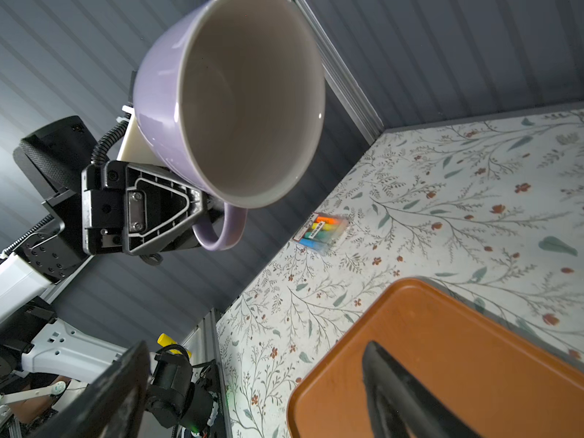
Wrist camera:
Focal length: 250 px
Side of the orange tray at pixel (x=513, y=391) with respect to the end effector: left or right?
right
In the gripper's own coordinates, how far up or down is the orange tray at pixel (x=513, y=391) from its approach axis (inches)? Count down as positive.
6
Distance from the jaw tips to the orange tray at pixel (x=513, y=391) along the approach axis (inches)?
3
